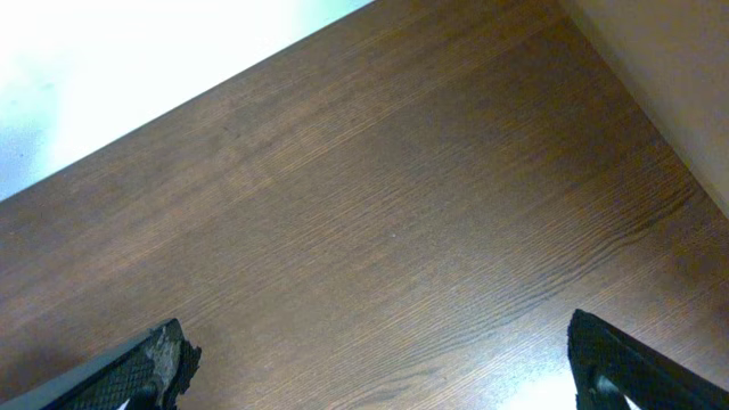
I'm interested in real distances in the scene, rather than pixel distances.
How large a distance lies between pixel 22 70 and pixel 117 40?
0.080 m

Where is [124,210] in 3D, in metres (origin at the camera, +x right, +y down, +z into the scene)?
(-0.281, 0.007, 0.436)

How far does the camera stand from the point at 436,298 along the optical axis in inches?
16.12

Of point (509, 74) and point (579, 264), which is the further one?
point (509, 74)

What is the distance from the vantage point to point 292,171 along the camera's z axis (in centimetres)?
44.0

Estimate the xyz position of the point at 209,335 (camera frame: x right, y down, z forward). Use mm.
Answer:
(-168, 146, 407)

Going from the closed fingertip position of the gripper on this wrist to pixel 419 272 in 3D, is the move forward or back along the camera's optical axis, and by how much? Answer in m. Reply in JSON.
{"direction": "forward", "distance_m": 0.320}

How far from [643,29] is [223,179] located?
50.5 centimetres

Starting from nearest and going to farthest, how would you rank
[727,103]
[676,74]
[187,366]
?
1. [187,366]
2. [727,103]
3. [676,74]

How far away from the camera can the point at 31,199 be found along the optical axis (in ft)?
1.448

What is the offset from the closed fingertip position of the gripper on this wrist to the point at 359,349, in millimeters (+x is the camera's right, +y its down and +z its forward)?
(-2, 123, 306)

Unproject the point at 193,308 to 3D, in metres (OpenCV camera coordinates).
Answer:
(-0.189, 0.117, 0.413)

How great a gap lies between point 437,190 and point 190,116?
12.44 inches

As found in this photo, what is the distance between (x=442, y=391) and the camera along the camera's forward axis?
0.392 meters

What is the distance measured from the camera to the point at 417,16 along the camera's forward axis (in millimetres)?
476

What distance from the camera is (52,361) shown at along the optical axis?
40.6cm

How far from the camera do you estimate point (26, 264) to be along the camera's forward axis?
0.427 meters

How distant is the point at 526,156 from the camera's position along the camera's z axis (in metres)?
0.438

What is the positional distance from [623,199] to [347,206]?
0.321 metres

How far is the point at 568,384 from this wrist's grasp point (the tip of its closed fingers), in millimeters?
50

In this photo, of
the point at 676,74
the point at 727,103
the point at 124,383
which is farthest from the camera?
the point at 676,74

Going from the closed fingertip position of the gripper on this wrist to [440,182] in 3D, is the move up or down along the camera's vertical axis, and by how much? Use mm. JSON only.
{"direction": "up", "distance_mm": 60}

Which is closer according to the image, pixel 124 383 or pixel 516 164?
pixel 124 383

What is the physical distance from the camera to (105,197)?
0.439 meters

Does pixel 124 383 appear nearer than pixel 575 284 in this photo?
Yes

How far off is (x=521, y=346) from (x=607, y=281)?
12.3 centimetres

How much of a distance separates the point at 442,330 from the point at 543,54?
36.2cm
